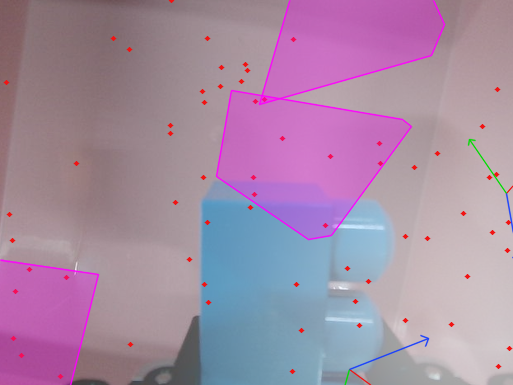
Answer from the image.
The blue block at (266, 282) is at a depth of 4.1 in.
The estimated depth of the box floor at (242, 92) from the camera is 7.3 in.
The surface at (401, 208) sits 7.4 in from the camera.
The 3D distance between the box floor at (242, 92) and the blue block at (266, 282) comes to 4.3 in.
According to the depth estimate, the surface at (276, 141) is 7.4 in from the camera.
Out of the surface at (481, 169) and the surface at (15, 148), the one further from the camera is the surface at (15, 148).
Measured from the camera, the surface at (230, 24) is 7.1 in away.
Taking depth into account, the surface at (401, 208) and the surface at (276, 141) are 2.8 in apart.
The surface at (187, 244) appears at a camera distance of 7.6 in.
